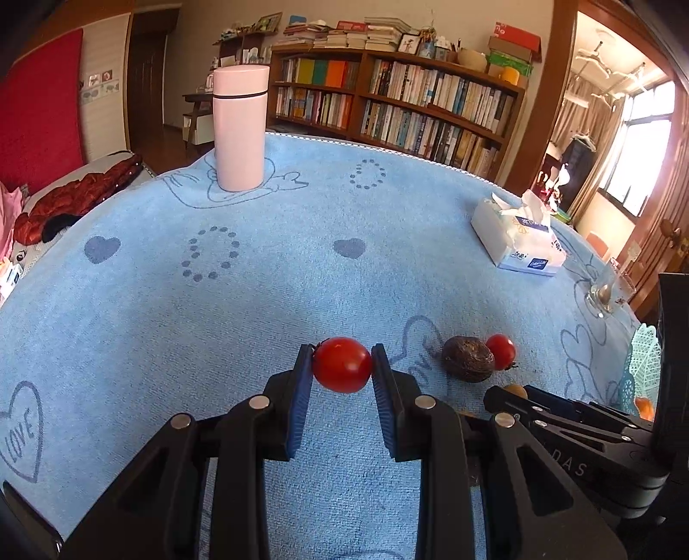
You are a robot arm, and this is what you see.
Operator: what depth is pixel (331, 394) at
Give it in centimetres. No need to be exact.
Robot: roughly 15 cm
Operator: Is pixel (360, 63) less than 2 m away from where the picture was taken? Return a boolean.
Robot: true
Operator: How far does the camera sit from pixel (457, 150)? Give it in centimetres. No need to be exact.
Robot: roughly 106 cm
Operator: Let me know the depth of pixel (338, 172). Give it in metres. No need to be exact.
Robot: roughly 0.35 m
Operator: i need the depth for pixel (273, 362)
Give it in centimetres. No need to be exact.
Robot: roughly 16 cm
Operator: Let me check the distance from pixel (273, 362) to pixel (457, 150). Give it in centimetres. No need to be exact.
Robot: roughly 127 cm
